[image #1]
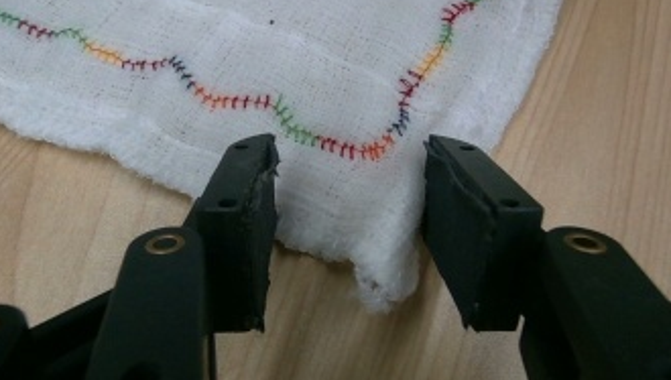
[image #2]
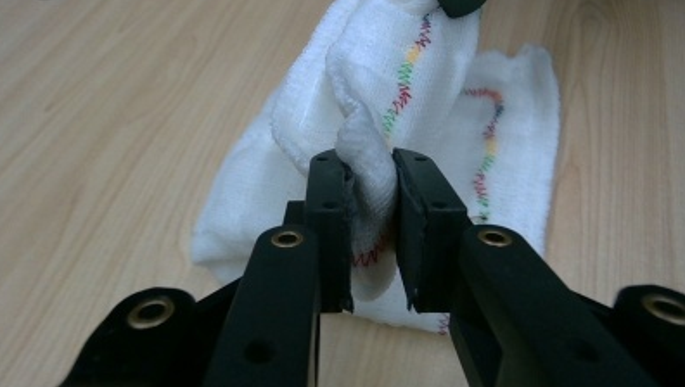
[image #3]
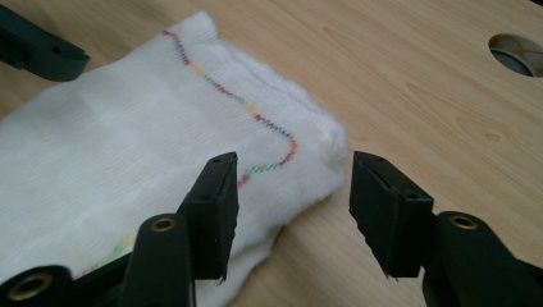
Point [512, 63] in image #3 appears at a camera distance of 0.23 meters.
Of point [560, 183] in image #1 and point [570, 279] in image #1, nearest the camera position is point [570, 279] in image #1.
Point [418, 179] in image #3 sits 0.16 meters from the camera.
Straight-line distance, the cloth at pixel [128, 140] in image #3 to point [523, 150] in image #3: 0.24 meters.
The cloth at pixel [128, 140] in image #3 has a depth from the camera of 0.14 meters.
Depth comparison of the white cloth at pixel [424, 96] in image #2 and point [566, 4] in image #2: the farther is point [566, 4] in image #2.
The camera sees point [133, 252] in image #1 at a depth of 0.07 meters.
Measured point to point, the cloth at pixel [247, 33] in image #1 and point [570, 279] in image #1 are 0.10 meters apart.
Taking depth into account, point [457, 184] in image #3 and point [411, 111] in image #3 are 0.05 meters apart.
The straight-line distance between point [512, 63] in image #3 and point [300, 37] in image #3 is 0.18 meters.
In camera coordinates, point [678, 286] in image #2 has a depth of 0.14 meters.
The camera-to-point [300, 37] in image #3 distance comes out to 0.21 meters.
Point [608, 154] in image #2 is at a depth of 0.17 meters.
